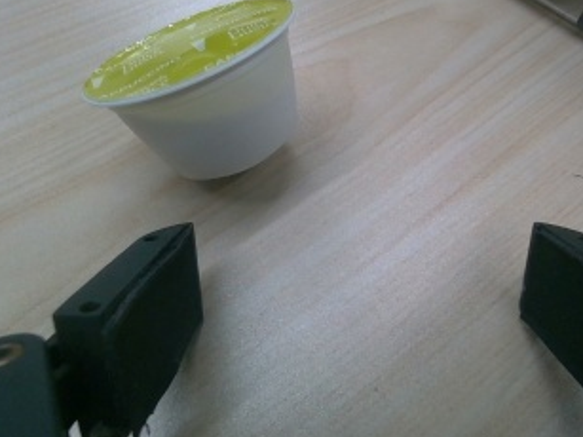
Question: Which is nearer to us in this shot, the surface at [488, 95] or the surface at [525, 323]?
Answer: the surface at [525, 323]

Question: Order the surface at [95, 388] and the surface at [162, 80] by distance to the camera: which is closest?
Answer: the surface at [95, 388]

Question: If I'm looking through this camera, how far away is the surface at [456, 369], in cm?
Answer: approx. 9.5 cm

Question: How far is the surface at [437, 54] from me, looking through this camera, in cm?
Answer: approx. 14.6 cm

Question: Give me the depth of the surface at [490, 295]. Report lengths in cm.
Answer: approx. 10.3 cm

